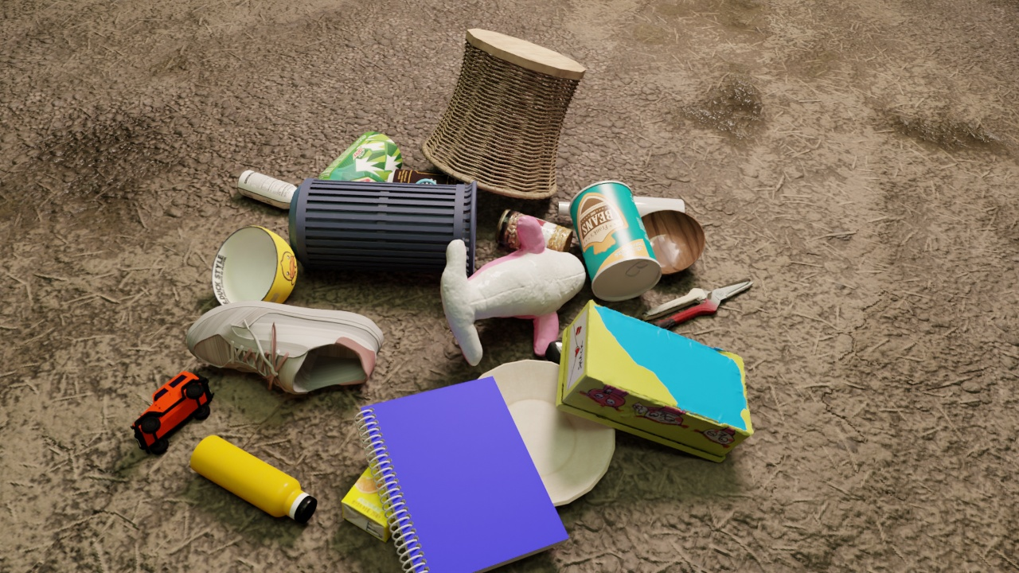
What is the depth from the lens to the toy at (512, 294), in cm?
97.2
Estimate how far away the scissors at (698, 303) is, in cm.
105.1
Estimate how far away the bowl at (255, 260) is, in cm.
97.8
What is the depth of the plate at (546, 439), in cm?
85.8
